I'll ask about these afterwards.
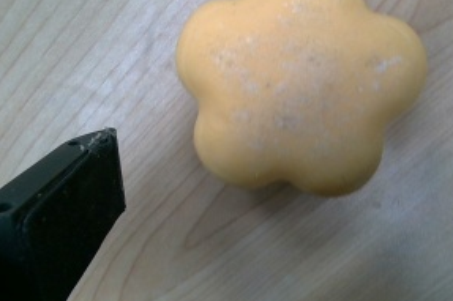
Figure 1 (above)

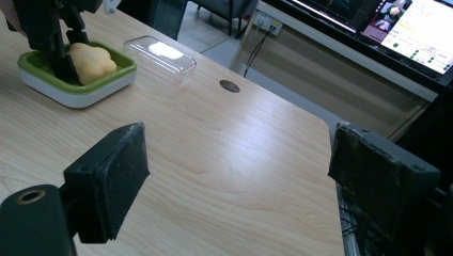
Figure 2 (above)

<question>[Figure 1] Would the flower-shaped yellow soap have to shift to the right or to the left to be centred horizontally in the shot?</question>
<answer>left</answer>
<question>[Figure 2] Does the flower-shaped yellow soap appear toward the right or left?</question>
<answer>left</answer>
